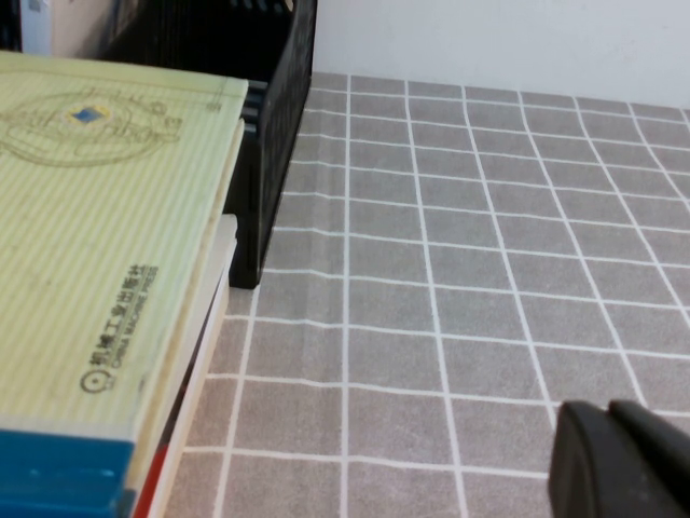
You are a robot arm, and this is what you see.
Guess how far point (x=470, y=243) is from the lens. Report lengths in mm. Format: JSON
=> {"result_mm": 402}
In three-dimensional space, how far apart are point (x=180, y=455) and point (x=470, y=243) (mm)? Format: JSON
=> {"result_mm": 219}
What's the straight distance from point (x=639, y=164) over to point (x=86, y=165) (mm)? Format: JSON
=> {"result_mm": 422}
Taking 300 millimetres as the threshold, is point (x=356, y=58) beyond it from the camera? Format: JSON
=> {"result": true}
